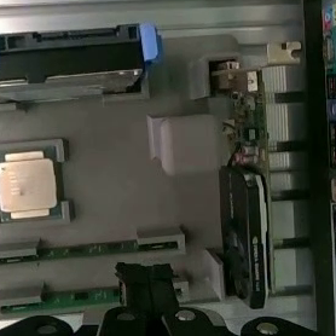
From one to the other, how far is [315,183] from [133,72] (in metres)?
0.225

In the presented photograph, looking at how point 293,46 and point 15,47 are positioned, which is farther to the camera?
point 293,46

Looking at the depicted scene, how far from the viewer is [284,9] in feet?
1.265

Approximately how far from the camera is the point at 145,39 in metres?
0.210

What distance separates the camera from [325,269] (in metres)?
0.396

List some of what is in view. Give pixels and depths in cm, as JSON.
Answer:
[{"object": "holder", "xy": [102, 189], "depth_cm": 37.0}, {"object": "ram", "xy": [92, 250], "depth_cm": 36.8}]

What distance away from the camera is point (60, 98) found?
335mm

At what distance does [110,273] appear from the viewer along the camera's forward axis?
0.378 m

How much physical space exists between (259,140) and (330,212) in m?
0.115

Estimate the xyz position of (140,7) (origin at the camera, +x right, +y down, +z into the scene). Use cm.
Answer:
(-2.2, -12.8, 37.1)

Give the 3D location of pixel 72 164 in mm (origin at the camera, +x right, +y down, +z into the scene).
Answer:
(-75, -3, 365)

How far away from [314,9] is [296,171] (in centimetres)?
12.9

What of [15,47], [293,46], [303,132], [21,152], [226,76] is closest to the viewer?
[15,47]

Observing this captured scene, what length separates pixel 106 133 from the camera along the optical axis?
367 mm

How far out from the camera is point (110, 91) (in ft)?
1.033

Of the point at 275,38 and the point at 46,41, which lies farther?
the point at 275,38

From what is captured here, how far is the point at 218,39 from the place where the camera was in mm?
373

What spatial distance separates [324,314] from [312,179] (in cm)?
10.9
